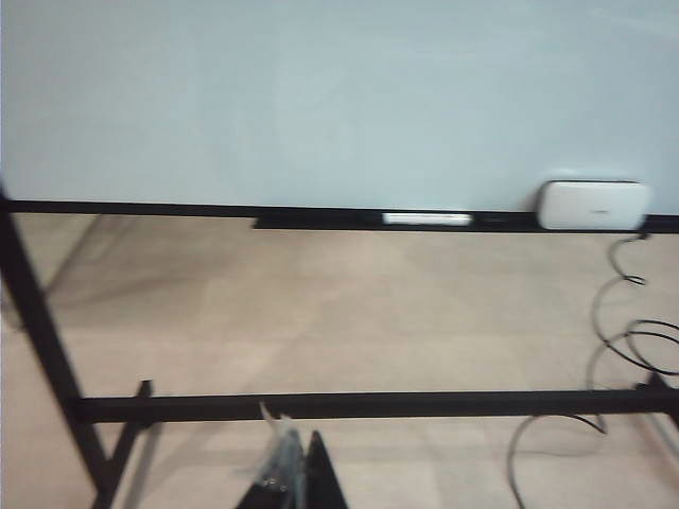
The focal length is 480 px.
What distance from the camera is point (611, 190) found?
58.5cm

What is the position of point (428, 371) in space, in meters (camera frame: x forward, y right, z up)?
(1.319, 0.217, -0.318)

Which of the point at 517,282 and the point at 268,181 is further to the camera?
the point at 517,282

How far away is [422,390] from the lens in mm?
1263

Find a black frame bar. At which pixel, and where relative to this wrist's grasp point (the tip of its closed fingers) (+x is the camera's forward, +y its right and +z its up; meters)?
(371, 403), offset (0.709, 0.048, -0.209)

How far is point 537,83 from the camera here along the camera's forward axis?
0.538m

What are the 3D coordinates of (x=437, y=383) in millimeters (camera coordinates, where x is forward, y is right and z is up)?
(1286, 237, -341)

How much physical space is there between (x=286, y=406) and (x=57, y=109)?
0.537 m

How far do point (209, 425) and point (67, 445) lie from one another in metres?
0.312

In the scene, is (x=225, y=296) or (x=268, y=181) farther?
(x=225, y=296)

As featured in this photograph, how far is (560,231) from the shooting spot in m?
0.614

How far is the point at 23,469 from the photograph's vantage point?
1042mm

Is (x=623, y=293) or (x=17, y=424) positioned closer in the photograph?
(x=17, y=424)

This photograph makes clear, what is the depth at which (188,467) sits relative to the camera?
1064 millimetres

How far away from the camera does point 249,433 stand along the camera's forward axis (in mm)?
1141

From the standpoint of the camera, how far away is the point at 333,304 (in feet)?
5.091

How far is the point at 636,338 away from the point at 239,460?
1.185 meters

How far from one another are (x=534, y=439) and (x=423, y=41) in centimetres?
98.5
